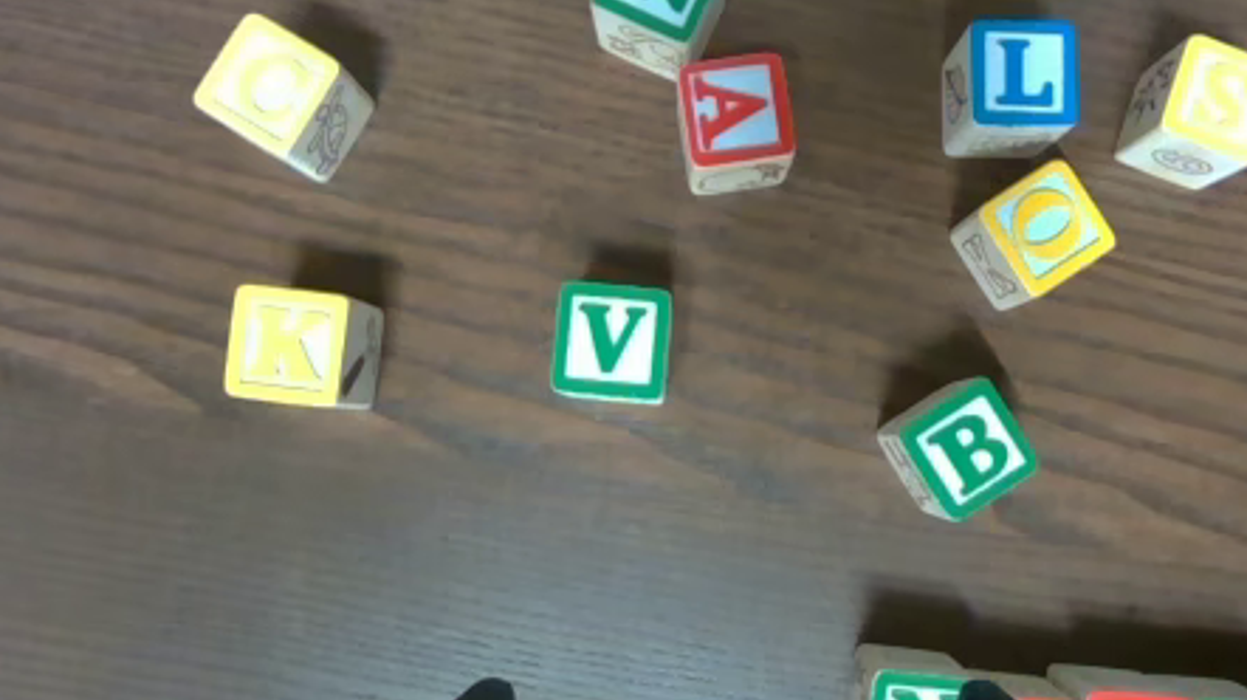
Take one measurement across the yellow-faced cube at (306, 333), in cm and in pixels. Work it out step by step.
True size ≈ 3.1 cm
Edge pixels: (297, 405), (312, 290)
Apparent size = √((312 - 297)² + (405 - 290)²) = 116 px
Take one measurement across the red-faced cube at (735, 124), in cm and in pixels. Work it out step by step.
True size ≈ 3.1 cm
Edge pixels: (680, 131), (792, 117)
Apparent size = √((792 - 680)² + (131 - 117)²) = 113 px
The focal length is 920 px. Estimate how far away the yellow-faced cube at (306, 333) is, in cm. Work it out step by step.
Depth = focal length · true size / apparent size = 920 · 3.1 / 116 = 24.6 cm
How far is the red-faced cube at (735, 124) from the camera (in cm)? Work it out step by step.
Depth = focal length · true size / apparent size = 920 · 3.1 / 113 = 25.2 cm
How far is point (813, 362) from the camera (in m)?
0.279
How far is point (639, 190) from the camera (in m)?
0.278
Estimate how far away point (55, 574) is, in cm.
26.6
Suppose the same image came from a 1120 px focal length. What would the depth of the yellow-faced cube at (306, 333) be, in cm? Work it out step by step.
Depth = focal length · true size / apparent size = 1120 · 3.1 / 116 = 29.9 cm
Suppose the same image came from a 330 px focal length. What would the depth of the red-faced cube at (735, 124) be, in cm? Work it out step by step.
Depth = focal length · true size / apparent size = 330 · 3.1 / 113 = 9.1 cm
